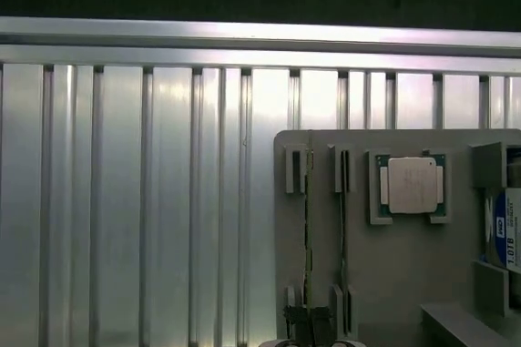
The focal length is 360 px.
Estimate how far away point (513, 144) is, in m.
0.252
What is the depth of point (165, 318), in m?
0.284
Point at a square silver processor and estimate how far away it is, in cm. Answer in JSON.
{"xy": [413, 189], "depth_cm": 27.4}
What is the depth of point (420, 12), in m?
1.180
